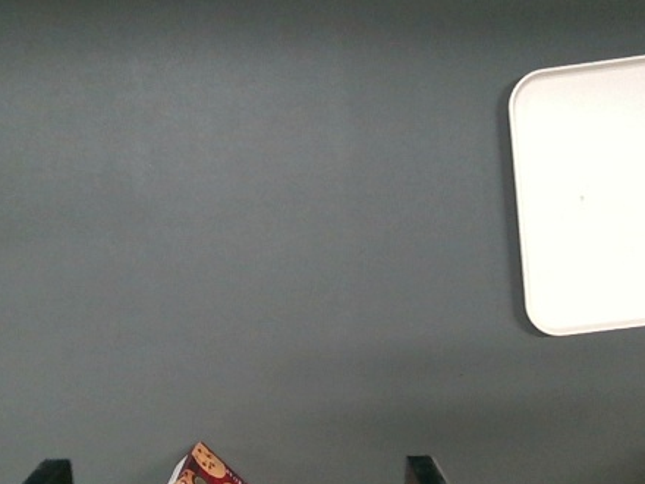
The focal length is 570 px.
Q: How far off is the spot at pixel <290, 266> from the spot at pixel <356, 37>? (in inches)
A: I get 9.5 in.
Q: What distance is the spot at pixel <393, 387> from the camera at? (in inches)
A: I'd say 23.8 in.
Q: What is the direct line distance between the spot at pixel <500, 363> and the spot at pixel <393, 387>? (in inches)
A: roughly 4.5 in
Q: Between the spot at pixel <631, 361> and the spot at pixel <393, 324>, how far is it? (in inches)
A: It comes to 9.8 in.
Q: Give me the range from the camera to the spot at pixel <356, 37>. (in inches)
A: Close to 23.2 in.
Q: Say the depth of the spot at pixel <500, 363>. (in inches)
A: Looks like 23.9 in.
